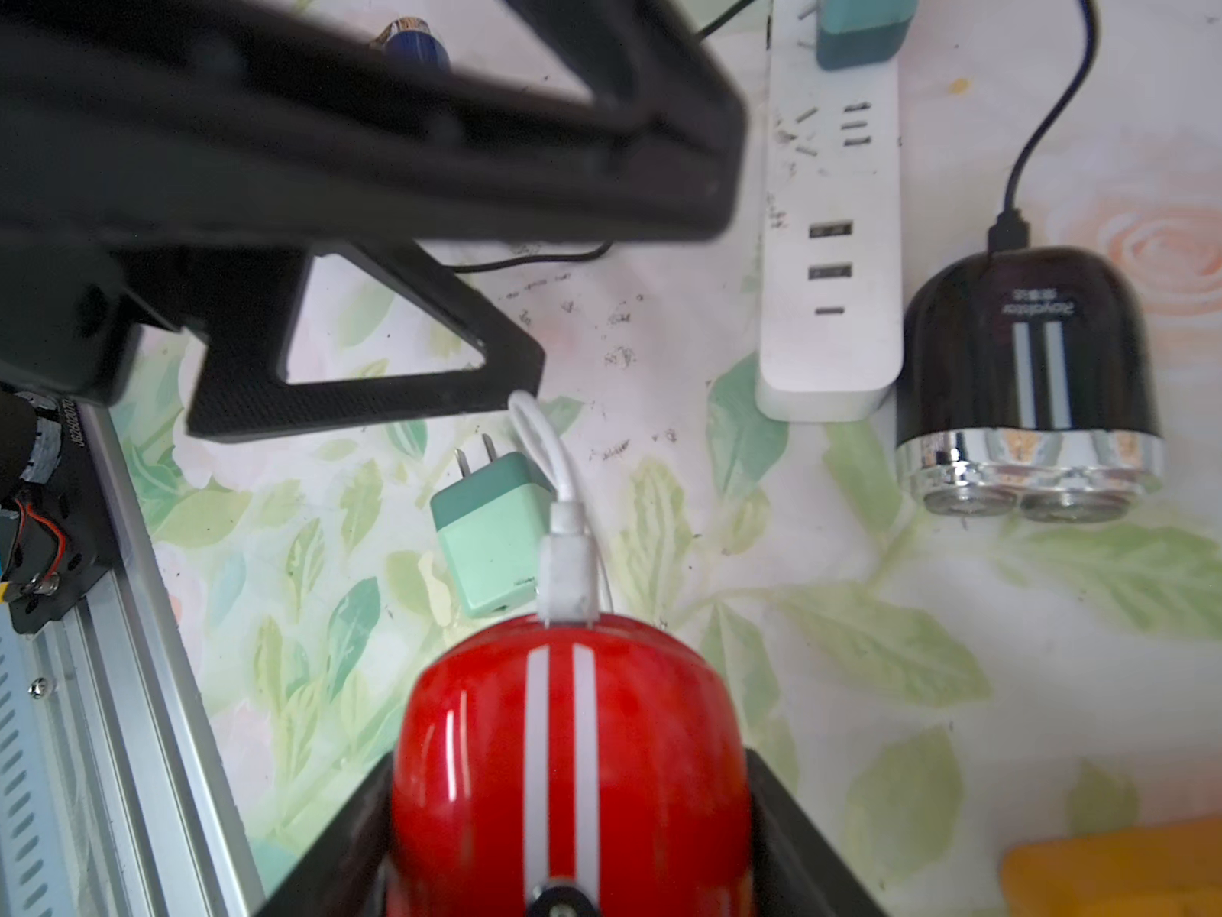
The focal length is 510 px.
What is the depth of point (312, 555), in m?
0.238
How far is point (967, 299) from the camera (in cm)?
14.5
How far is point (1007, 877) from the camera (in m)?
0.135
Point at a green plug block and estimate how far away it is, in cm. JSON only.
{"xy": [493, 510], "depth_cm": 18.9}
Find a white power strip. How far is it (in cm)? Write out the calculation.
Pixel: (835, 224)
Endpoints: (827, 420), (841, 71)
Apparent span = sqrt((841 - 827)^2 + (420 - 71)^2) = 349 px
Physical span: about 11.3 cm
Distance from the camera = focal length * physical span / apparent span = 510 * 11.3 / 349 = 16.5 cm
